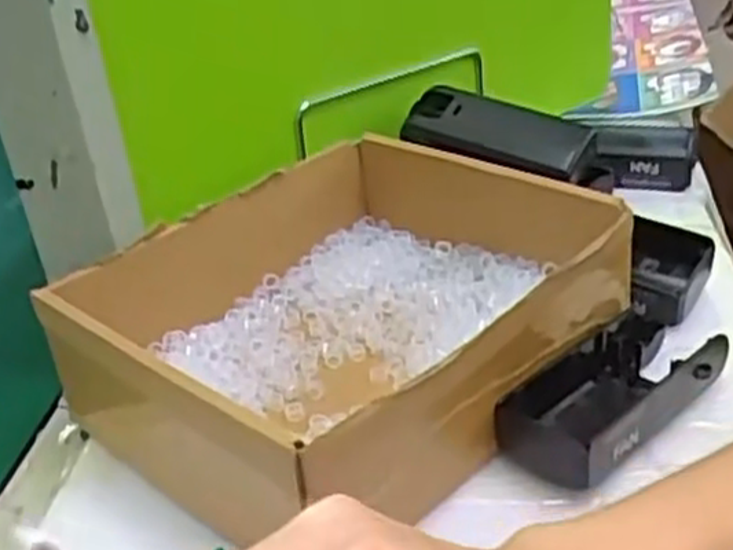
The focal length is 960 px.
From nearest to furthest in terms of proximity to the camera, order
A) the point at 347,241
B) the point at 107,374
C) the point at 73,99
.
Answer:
the point at 107,374, the point at 73,99, the point at 347,241

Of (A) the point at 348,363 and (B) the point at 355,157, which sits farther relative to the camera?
(B) the point at 355,157

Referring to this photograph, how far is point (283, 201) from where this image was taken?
497mm

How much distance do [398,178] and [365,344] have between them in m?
0.096

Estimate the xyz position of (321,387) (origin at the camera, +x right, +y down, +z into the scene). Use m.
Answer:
(-0.021, 0.052, 0.440)

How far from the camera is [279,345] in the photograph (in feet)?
1.528

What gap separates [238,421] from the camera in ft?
1.041

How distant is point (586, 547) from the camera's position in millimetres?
252

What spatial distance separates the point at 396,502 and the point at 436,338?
0.108 m

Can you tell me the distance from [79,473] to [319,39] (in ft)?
0.900

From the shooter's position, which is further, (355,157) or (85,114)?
(355,157)

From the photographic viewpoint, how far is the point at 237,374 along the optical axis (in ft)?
1.462

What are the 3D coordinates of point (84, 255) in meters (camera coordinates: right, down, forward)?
(-0.136, -0.010, 0.459)

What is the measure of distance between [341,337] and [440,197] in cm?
8.9

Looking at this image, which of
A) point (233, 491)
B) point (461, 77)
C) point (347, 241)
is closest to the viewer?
point (233, 491)

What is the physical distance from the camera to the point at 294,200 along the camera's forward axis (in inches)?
19.69

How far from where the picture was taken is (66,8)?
0.415 metres

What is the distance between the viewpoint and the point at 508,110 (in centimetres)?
54.1

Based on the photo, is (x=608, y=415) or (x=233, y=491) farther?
(x=608, y=415)

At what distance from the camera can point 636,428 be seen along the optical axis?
37.0 cm

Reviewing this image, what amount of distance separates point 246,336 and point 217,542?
127mm

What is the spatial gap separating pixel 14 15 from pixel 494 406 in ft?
0.850

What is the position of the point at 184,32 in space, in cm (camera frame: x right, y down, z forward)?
(-10.2, -13.6, 53.5)
